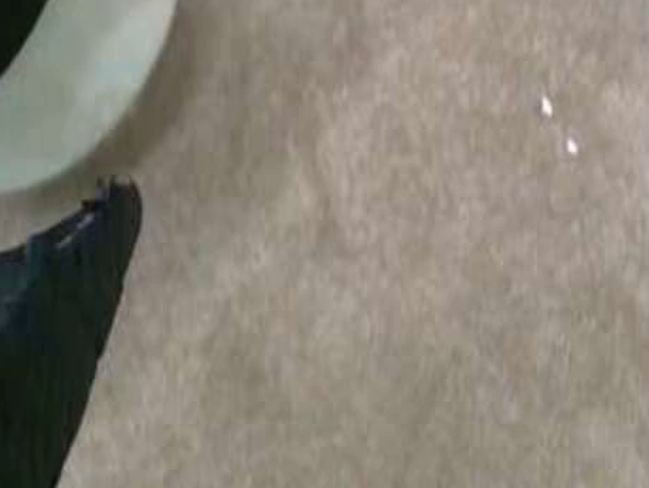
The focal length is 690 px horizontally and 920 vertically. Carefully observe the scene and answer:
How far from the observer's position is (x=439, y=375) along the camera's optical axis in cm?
38.3

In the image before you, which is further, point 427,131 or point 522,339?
point 427,131

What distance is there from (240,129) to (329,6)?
101 mm

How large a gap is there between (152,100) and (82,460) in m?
0.196

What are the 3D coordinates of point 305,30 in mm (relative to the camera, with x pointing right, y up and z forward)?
(-13, 117, 502)

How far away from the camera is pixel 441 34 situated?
1.575 ft

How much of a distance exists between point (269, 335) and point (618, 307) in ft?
0.657

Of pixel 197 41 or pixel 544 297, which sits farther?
pixel 197 41

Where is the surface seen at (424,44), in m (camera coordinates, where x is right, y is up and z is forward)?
(0.071, 0.105, 0.479)

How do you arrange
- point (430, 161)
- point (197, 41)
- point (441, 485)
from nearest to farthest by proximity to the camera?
1. point (441, 485)
2. point (430, 161)
3. point (197, 41)

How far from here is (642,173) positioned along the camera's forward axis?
16.14 inches

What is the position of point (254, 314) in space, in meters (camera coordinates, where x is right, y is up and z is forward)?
(-0.041, -0.031, 0.417)

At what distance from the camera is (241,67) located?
49.8 centimetres

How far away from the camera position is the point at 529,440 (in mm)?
361

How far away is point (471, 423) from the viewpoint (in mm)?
369

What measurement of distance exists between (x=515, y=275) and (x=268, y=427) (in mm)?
156

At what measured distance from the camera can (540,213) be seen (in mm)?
412

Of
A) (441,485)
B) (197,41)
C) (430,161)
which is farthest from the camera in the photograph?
(197,41)

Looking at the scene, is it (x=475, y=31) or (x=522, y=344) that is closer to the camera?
(x=522, y=344)

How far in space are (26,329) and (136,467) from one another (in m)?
0.317

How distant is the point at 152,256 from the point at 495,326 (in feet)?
0.706

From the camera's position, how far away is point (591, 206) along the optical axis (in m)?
0.408

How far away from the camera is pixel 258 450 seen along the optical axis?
38.3 centimetres
